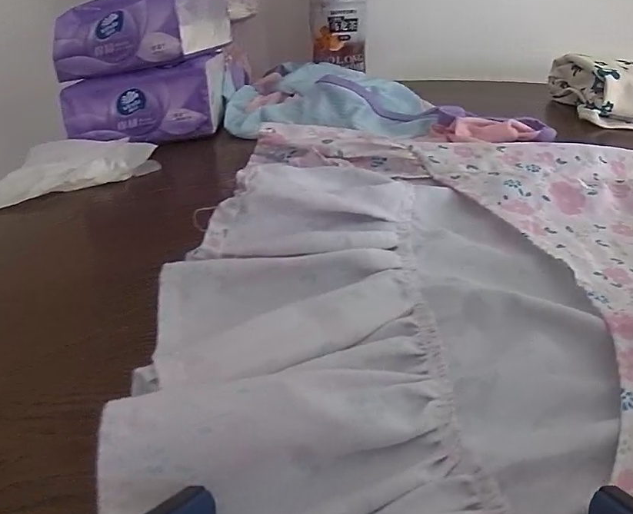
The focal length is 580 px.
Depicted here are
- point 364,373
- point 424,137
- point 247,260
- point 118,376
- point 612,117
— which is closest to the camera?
point 364,373

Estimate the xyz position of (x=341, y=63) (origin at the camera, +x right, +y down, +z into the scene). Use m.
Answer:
(0.022, -0.221, 0.627)

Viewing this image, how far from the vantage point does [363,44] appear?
0.631 metres

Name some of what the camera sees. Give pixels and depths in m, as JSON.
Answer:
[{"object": "brown table", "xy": [18, 358], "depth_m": 0.237}]

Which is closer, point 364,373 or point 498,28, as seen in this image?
point 364,373

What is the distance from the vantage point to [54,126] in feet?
2.399

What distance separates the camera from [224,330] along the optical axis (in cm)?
21.8

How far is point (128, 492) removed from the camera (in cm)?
14.8

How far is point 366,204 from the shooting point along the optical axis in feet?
0.982

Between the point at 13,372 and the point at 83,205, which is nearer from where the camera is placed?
the point at 13,372

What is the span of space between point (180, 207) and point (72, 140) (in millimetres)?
193

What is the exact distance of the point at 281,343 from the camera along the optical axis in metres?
0.203

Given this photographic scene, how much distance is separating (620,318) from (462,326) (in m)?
0.067

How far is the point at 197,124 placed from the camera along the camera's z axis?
19.15 inches

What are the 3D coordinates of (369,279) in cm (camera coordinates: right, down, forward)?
(2.3, 1.0, 24.6)

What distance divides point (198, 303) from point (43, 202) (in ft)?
0.835

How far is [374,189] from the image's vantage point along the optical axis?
1.000ft

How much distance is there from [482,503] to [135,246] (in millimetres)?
247
